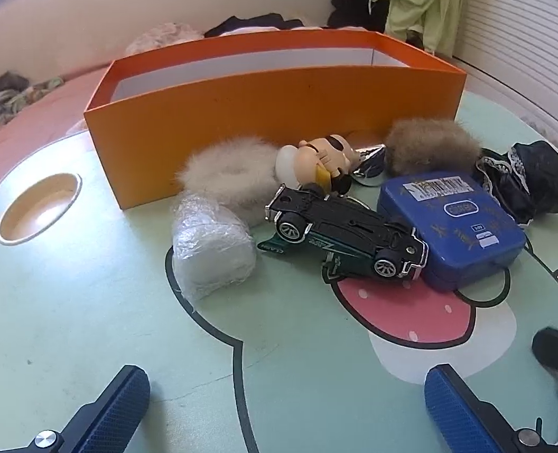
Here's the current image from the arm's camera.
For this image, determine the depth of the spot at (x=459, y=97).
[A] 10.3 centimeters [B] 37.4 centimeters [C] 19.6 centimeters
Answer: C
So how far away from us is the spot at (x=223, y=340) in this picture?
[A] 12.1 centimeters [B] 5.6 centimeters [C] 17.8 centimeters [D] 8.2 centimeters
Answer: A
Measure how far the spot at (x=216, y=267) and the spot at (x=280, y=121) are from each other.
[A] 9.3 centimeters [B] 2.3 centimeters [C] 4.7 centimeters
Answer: A
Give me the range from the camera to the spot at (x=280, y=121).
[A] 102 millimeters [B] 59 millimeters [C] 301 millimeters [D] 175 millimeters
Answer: D
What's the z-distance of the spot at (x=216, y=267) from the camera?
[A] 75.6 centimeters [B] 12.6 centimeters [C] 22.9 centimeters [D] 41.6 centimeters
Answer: B
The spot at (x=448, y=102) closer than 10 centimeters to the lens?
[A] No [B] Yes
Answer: A
